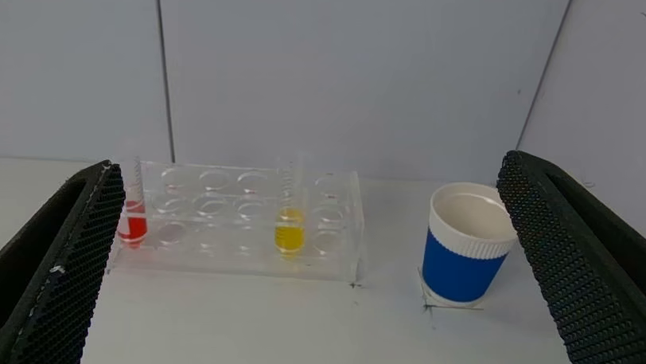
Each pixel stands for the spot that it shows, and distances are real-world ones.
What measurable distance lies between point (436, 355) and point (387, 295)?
70 mm

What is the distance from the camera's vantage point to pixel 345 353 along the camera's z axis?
422 millimetres

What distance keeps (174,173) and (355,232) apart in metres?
0.207

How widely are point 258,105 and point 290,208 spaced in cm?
16.0

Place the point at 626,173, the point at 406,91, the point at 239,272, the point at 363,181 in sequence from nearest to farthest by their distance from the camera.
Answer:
the point at 626,173
the point at 239,272
the point at 406,91
the point at 363,181

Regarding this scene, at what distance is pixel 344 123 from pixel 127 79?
242 mm

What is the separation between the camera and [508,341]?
450 mm

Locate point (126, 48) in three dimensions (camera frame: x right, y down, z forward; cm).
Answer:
(-20.5, -13.9, 52.5)

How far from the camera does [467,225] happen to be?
455mm

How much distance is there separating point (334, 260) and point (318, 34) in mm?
224

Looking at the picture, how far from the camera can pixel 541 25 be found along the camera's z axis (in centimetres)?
53.0

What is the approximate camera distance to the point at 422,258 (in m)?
0.523

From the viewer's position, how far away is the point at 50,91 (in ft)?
1.799

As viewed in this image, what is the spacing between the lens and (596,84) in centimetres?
47.6

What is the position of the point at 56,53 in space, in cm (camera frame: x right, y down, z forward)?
(-28.2, -13.6, 52.3)

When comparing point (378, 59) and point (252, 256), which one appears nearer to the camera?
point (252, 256)

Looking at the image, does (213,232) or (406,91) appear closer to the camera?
(213,232)

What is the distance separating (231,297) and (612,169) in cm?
33.7

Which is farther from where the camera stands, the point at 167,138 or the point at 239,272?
the point at 167,138

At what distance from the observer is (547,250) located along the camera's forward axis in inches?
4.26

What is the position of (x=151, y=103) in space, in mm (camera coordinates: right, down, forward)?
(-192, -88, 563)

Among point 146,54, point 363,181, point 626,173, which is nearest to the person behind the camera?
point 626,173

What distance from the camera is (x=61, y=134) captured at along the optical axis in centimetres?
58.0
